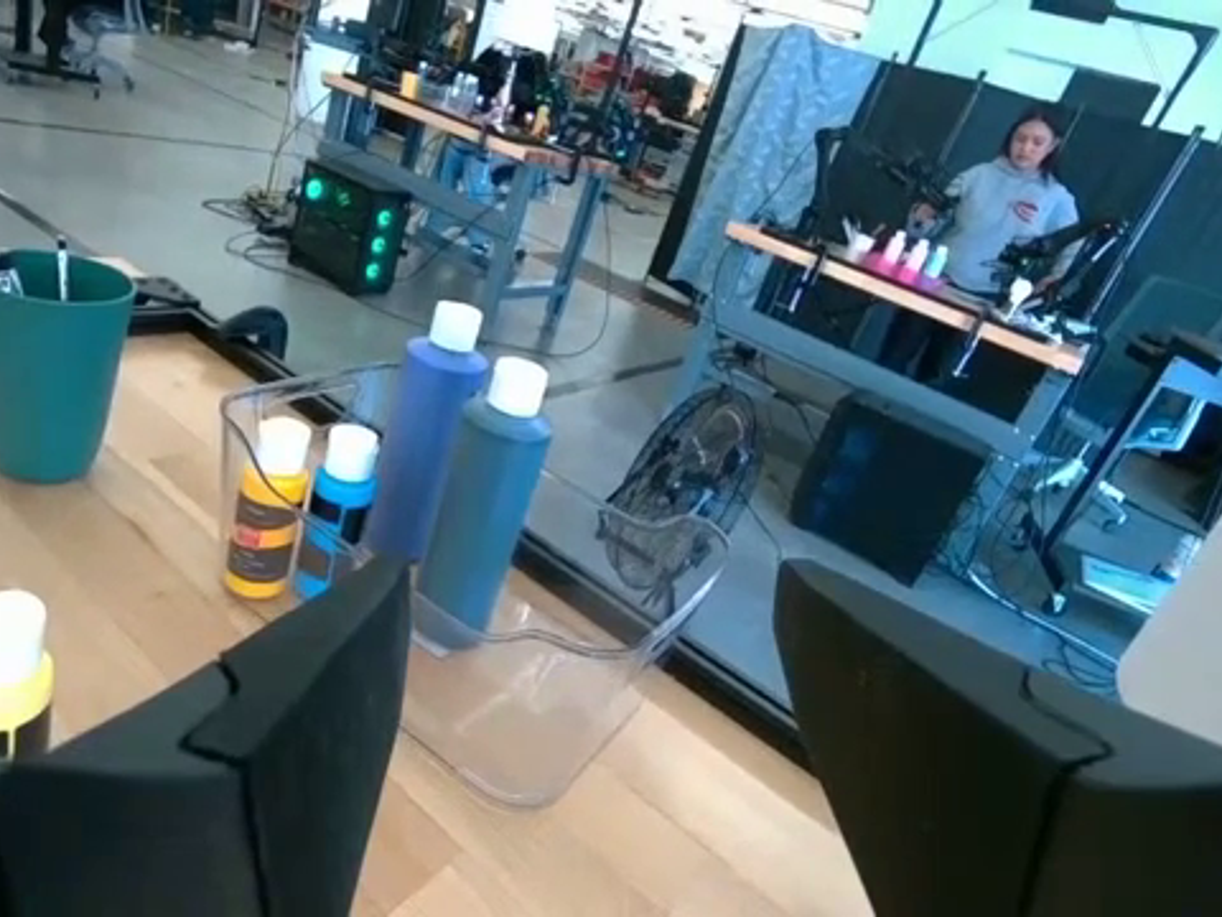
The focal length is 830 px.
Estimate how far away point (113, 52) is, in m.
5.37
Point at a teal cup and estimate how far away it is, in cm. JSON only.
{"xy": [49, 357], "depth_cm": 45.6}
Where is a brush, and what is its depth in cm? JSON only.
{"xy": [62, 263], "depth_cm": 50.1}
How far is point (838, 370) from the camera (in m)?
2.85
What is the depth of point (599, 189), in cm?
365.0
